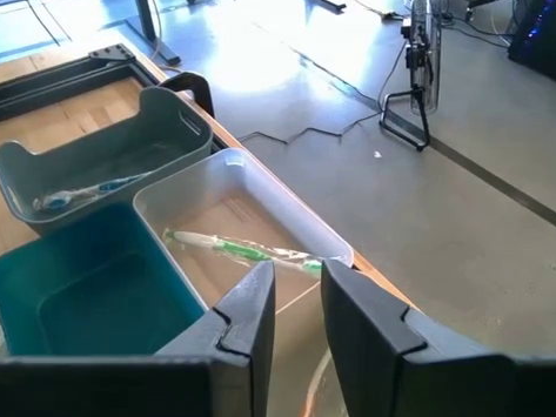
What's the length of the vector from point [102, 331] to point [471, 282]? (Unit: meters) 1.34
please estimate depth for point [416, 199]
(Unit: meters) 1.62
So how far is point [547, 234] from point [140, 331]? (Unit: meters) 1.66
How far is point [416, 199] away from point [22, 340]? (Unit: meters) 1.56
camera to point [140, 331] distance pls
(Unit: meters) 0.34
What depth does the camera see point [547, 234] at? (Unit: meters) 1.51
